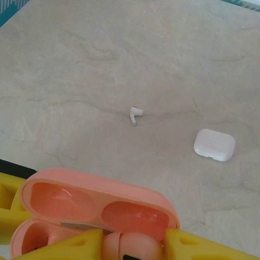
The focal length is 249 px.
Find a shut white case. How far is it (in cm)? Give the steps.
Location: (214, 144)
Edges: (195, 139), (233, 150)
Size in the image = √((233 - 195)² + (150 - 139)²) = 40 px
Actual size ≈ 6.0 cm
Distance = focal length × actual size / size in the image = 249 × 6.0 / 40 = 37.4 cm
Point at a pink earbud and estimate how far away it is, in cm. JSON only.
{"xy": [131, 255], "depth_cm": 8.5}
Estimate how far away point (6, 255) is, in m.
0.374
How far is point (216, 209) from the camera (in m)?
0.360
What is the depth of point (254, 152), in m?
0.385
